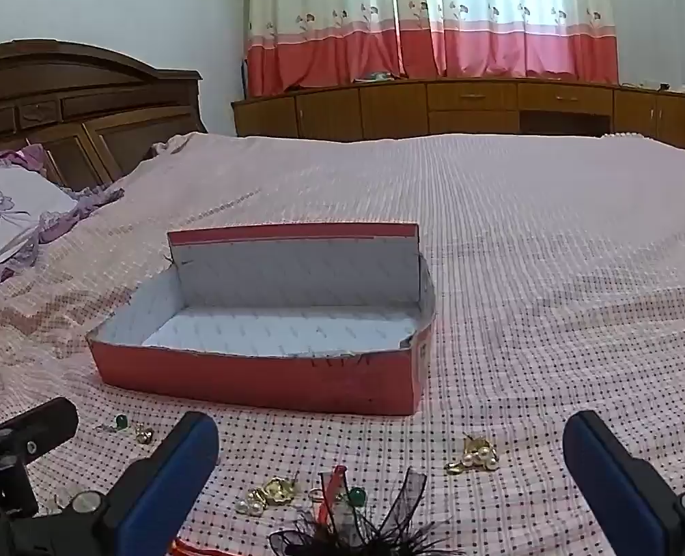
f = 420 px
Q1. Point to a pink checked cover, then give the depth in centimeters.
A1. (627, 299), 32.3 cm

